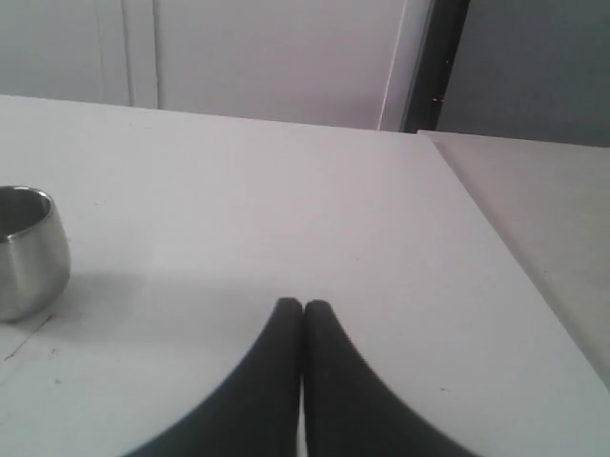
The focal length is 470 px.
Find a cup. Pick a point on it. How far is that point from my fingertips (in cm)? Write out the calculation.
Where the fingertips would meet: pixel (301, 331), depth ~ 12.0 cm
Cup: pixel (29, 251), depth ~ 32.5 cm
Ahead = object depth - fingertip depth = 32.5 - 12.0 = 20.5 cm
Right of the fingertips ~ -18.8 cm
Down from the fingertips ~ -0.1 cm
Straight-line distance = sqrt(ahead**2 + right**2 + down**2) = sqrt(20.5**2 + (-18.8)**2 + (-0.1)**2) = 27.8 cm
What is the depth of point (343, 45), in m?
0.813
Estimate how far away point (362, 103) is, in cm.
85.8
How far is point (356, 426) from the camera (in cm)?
6.5
